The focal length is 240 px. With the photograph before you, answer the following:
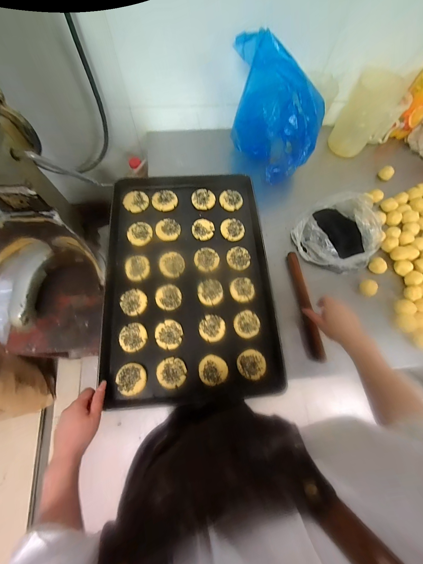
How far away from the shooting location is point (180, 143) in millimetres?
793

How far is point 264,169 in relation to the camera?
73.4cm

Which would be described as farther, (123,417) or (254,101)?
(123,417)

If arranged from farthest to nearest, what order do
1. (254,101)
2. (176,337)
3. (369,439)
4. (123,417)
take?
(123,417)
(254,101)
(176,337)
(369,439)

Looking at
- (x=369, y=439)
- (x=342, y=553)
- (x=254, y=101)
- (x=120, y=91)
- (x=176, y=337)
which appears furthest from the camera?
(x=120, y=91)

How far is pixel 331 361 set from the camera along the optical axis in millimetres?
547

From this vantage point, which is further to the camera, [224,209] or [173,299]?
[224,209]

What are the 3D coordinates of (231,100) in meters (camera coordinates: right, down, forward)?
(0.064, -0.578, 0.760)

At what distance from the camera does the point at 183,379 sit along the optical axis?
51.6 centimetres

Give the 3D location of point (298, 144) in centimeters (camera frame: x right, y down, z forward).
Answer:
(24.4, -38.6, 66.9)

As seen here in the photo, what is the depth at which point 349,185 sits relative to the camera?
840 mm

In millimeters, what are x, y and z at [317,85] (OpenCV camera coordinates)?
(308, -568, 691)

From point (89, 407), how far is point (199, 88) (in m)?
0.911

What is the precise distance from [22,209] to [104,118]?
1.252 feet

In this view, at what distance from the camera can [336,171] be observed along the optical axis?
33.33 inches

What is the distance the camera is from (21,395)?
1.033m

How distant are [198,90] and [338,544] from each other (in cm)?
99.2

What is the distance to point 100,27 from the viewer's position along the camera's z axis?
0.604 m

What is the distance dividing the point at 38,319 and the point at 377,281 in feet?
3.696

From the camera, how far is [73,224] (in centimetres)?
78.4

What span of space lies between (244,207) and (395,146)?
648 mm

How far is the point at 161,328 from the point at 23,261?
0.640m

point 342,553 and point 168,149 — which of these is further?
point 168,149
